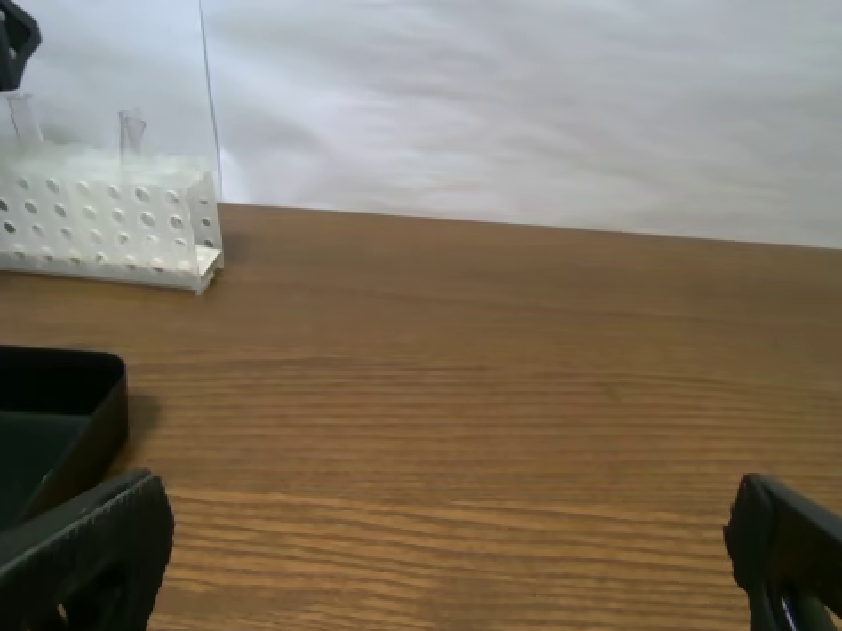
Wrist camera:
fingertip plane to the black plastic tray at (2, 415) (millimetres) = 192
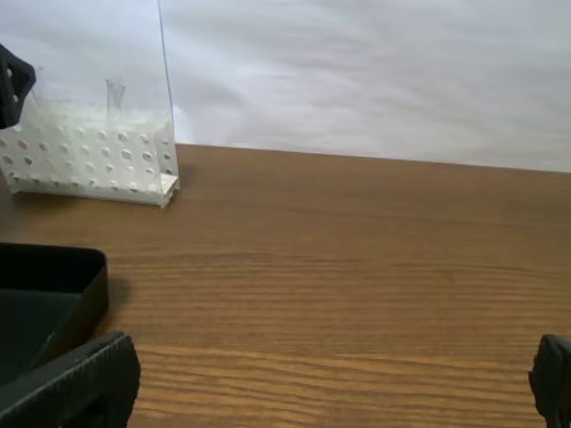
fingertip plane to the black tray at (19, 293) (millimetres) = 192
